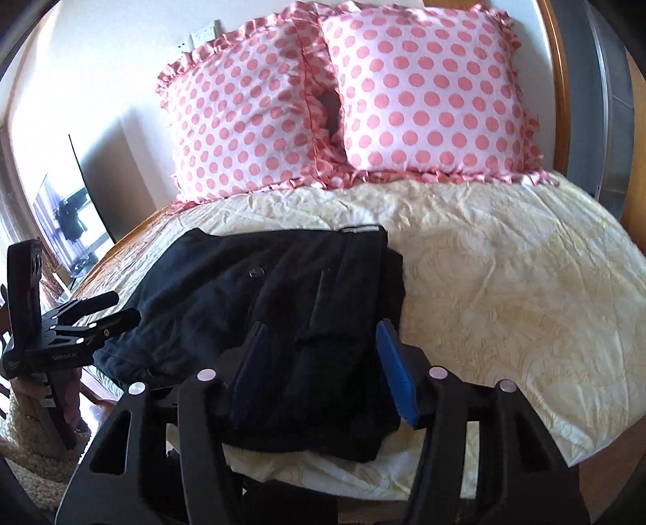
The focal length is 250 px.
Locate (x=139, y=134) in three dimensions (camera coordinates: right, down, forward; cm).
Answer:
(-65.3, -45.8, 61.5)

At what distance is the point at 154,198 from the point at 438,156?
964mm

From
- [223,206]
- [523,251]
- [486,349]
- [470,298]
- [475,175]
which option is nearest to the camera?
[486,349]

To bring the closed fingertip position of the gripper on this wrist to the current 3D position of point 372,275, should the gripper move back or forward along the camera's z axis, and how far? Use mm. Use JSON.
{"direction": "forward", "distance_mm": 71}

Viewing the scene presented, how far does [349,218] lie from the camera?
34.5 centimetres

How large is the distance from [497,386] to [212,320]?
0.676ft

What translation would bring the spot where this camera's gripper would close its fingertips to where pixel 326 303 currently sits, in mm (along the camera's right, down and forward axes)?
(2, -7, 56)

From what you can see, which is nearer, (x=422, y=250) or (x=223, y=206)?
(x=422, y=250)

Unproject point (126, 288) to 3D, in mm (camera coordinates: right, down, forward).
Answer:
(-352, 46, 343)

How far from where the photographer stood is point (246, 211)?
44.5 centimetres

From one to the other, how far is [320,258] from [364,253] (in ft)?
0.136

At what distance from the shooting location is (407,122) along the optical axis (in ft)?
1.171

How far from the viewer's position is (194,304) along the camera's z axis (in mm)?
218

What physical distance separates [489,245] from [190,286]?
1.084 ft

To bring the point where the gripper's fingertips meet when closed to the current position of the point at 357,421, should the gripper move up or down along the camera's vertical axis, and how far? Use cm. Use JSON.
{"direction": "down", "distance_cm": 5.7}

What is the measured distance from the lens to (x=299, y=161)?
1.556ft

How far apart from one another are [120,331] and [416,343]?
239mm

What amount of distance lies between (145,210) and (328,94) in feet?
2.809

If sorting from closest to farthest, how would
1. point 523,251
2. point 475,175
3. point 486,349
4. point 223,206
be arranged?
point 486,349
point 523,251
point 475,175
point 223,206

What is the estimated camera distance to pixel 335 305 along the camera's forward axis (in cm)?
18.1

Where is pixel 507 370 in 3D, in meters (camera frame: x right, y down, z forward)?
(0.134, 0.077, 0.131)

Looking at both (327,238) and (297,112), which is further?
(297,112)

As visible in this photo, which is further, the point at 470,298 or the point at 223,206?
the point at 223,206

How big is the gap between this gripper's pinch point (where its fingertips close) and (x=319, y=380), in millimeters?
38

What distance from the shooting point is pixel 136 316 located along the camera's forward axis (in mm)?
168

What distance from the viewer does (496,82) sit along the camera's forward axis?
0.266m

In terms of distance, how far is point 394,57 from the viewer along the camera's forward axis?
0.304 metres
